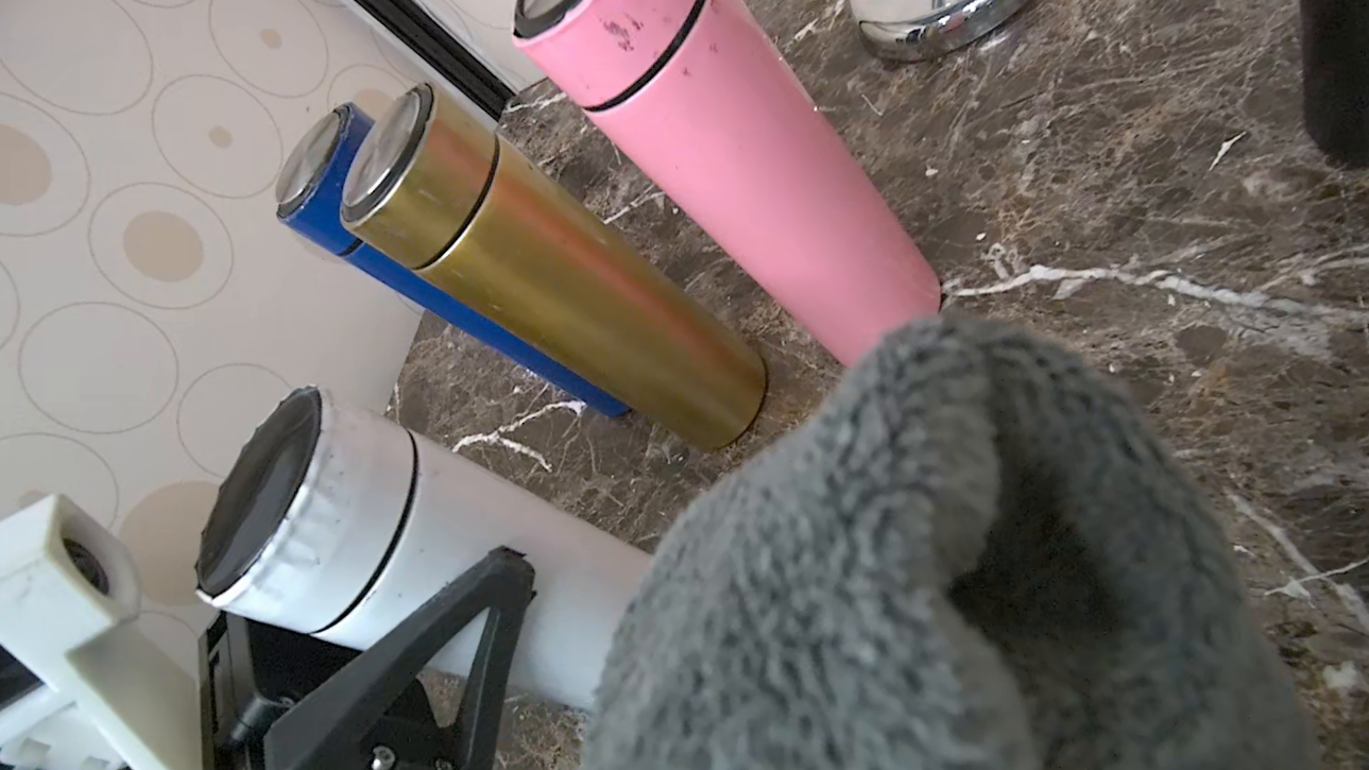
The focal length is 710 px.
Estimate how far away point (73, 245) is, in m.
0.591
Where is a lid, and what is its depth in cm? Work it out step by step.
Location: (424, 165)
Edges: (374, 246), (463, 107)
Size in the image = √((463 − 374)² + (246 − 107)²) = 165 px
Physical size ≈ 5.9 cm
Depth = focal length × physical size / size in the image = 710 × 5.9 / 165 = 25.4 cm
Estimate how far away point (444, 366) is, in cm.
67.5
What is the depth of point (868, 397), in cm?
6.2
